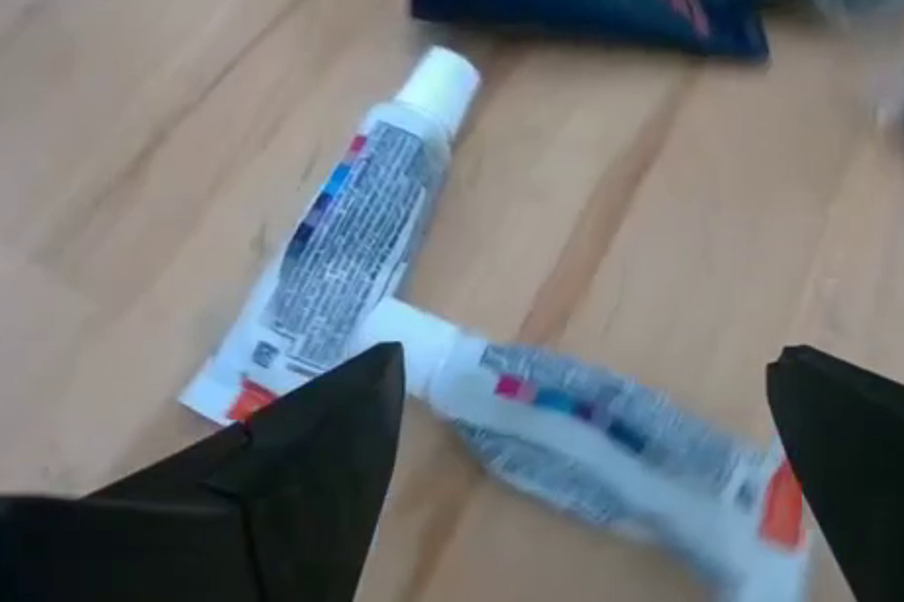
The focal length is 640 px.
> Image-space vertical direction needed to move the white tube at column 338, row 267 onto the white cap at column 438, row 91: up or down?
up
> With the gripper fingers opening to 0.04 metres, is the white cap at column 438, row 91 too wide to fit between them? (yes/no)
no
